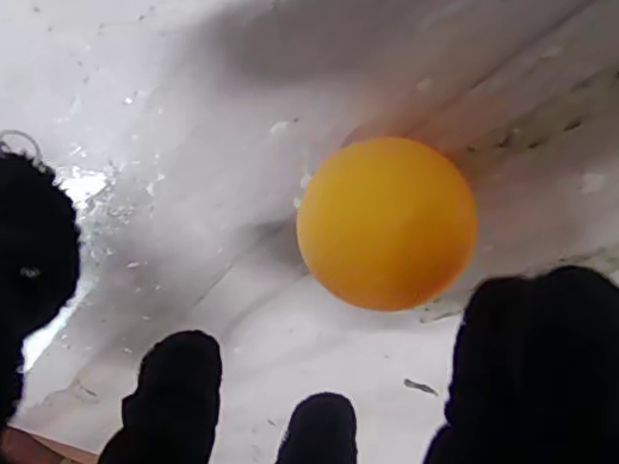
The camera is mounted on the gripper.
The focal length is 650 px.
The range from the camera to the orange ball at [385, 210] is five inches.
